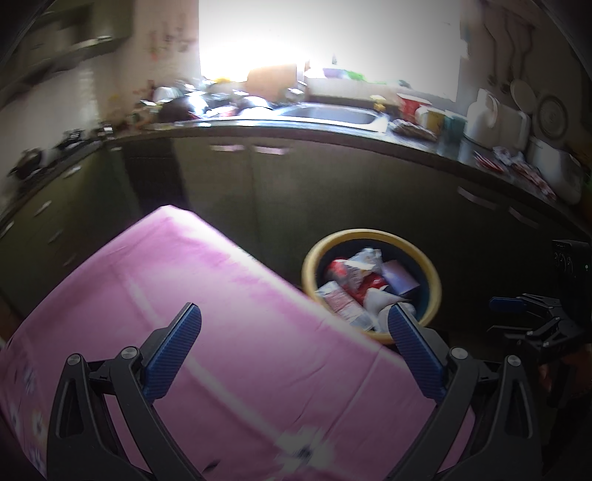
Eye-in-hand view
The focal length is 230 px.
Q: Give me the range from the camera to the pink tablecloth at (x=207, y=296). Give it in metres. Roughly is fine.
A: 0.26 metres
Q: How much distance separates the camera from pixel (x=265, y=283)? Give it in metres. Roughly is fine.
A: 0.27 metres
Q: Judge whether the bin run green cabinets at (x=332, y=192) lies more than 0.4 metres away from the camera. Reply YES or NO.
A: YES
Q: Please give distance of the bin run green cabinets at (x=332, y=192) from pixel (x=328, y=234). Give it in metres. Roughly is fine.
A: 0.16 metres
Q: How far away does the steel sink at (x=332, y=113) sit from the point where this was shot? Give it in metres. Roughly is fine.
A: 0.84 metres
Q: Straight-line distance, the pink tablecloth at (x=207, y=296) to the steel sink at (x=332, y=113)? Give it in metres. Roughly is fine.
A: 0.88 metres
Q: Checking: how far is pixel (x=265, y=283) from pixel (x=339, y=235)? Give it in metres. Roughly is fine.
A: 0.19 metres
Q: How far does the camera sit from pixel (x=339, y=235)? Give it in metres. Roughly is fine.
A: 0.41 metres
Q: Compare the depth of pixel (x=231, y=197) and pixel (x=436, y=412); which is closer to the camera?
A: pixel (x=436, y=412)
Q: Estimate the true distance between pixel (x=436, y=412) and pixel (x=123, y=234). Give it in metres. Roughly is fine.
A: 0.43 metres
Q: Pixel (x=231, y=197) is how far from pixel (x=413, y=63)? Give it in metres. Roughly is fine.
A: 1.01 metres
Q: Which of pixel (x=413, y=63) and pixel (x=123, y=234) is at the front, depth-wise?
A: pixel (x=123, y=234)
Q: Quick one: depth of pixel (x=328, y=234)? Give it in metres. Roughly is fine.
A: 0.75 metres
